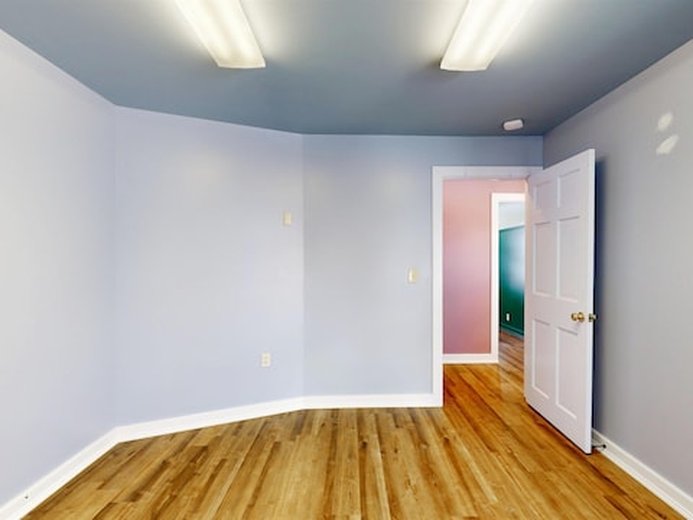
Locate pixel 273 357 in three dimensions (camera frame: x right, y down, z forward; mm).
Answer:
(-592, 798, 3091)

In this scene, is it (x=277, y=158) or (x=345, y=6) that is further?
(x=277, y=158)

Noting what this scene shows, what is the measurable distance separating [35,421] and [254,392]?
1.37m

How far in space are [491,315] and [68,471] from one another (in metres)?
4.20

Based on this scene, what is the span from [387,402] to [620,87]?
9.17ft

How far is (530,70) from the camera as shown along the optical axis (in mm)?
2042

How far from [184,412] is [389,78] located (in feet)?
8.85

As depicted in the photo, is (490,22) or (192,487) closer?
(490,22)

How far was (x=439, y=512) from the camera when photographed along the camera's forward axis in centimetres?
184

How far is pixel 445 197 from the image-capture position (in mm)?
4642

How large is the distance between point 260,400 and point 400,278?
1.53 m

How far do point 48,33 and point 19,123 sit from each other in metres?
0.46

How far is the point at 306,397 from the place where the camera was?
10.5ft

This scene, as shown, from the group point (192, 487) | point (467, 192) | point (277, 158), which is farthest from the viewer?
point (467, 192)

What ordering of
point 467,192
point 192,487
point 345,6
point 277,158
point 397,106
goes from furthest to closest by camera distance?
point 467,192
point 277,158
point 397,106
point 192,487
point 345,6

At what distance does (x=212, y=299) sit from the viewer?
9.49 ft

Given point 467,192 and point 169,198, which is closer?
point 169,198

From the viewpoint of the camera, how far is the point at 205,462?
235 cm

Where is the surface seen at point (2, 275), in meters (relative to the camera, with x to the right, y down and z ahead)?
(-1.63, 0.07, 1.83)

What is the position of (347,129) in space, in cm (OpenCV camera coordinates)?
(1, -107, 307)

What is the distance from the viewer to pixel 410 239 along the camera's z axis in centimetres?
323

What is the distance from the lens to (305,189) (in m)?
3.20

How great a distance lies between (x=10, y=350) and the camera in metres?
1.87
